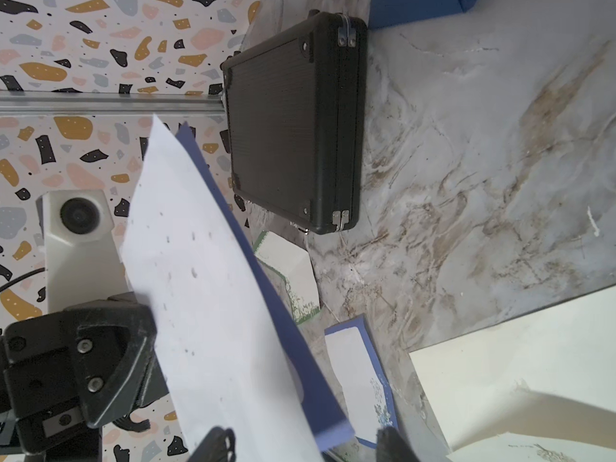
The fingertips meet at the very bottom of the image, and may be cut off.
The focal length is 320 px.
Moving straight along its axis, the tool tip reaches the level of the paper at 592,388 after 9.8 centimetres.
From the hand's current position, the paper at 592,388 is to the right.
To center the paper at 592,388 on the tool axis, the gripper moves 19.2 centimetres right and 8.2 centimetres down.
